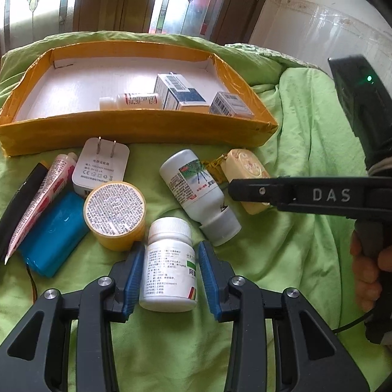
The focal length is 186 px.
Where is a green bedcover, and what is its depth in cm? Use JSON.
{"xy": [295, 259], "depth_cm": 13.9}
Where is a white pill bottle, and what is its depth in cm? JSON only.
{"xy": [169, 265], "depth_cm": 9.2}
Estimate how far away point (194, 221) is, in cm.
14.5
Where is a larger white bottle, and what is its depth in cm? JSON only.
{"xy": [192, 187], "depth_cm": 13.7}
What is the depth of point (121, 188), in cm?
11.9
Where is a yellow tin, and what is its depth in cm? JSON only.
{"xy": [115, 214], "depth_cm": 10.9}
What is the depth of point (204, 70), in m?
0.296
